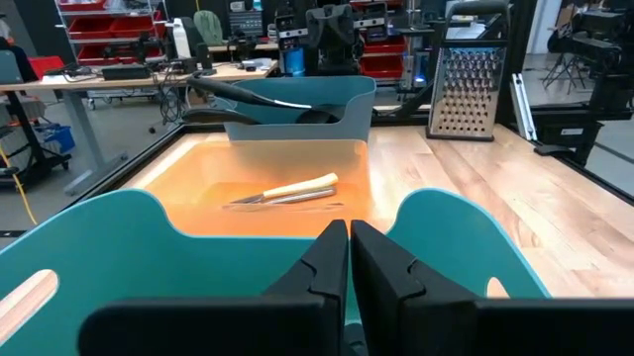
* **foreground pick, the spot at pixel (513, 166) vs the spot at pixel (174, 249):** spot at pixel (174, 249)
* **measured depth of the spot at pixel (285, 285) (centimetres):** 6.4
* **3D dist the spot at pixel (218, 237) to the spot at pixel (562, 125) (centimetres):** 78.5
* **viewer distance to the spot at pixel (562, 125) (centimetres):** 70.5
